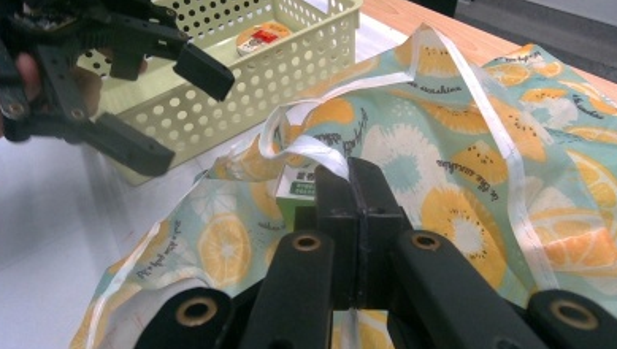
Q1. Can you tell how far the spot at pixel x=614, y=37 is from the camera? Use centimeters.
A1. 128.8 centimeters

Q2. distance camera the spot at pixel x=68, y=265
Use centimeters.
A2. 29.3 centimeters

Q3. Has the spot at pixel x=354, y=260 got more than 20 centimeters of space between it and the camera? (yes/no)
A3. No

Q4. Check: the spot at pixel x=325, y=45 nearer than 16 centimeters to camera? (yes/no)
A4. No

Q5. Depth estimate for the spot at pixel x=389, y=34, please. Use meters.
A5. 0.441 meters

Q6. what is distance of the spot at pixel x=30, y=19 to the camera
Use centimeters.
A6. 17.9 centimeters

